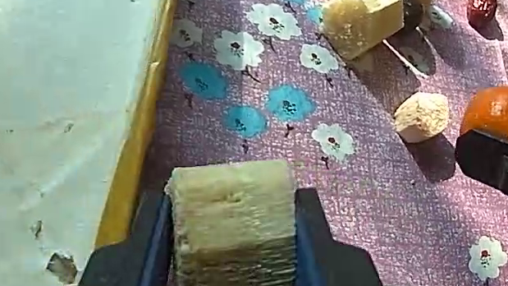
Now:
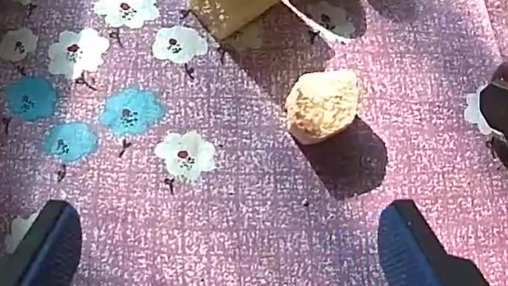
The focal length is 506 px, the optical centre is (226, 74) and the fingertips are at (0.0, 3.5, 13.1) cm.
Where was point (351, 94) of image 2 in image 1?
[445, 110]
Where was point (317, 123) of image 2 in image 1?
[429, 126]
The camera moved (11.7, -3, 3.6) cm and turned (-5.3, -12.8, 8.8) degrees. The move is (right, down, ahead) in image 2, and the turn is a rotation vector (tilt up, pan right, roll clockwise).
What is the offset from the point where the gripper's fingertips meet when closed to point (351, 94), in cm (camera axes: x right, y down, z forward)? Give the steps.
In image 1: (445, 110)
Lens distortion: too large to triangulate
Depth by eye ≈ 17.1 cm
Right of the camera = (x − centre x) × depth / focal length = (351 − 226) × 17.1 / 506 = 4.2 cm
Down from the camera = (y − centre y) × depth / focal length = (94 − 74) × 17.1 / 506 = 0.7 cm
Offset = (right, down, depth) − fingertips = (4.2, 0.7, 17.1) − (0.0, 3.5, 13.1) = (4.2, -2.8, 4.0) cm
Is that point where the fingertips would close? no
